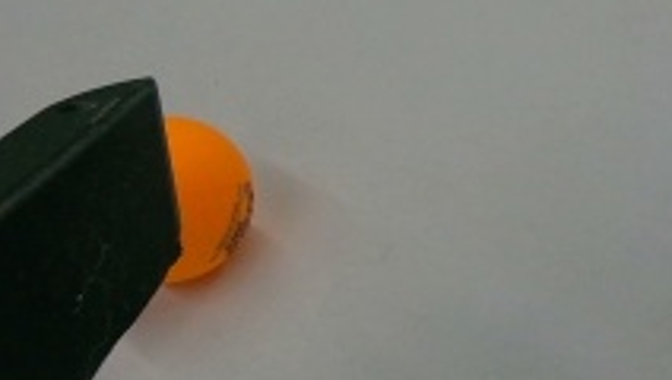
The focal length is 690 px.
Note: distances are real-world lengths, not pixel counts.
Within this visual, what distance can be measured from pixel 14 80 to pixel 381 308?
0.572 feet

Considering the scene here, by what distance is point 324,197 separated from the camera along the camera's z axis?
19.4 centimetres

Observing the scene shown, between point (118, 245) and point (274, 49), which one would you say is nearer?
point (118, 245)

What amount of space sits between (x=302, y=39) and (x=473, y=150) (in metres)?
0.091

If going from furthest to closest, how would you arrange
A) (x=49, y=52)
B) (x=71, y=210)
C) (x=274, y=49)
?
(x=49, y=52) → (x=274, y=49) → (x=71, y=210)

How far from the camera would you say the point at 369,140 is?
0.208m

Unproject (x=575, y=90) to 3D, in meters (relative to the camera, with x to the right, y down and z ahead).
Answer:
(0.075, -0.031, 0.207)

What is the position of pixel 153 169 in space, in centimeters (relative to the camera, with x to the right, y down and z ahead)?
(-2.1, -0.3, 8.7)

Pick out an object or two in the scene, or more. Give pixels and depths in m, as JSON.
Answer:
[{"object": "ball", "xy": [210, 201], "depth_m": 0.164}]

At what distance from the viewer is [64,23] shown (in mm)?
294

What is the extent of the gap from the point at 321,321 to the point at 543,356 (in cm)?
5.1

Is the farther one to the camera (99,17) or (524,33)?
(99,17)

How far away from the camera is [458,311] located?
158mm

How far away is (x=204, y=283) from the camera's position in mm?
181

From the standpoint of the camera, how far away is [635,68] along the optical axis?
209mm

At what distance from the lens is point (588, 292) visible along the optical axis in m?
0.154

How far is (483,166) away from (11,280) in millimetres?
143

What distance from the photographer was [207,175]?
16.7 cm
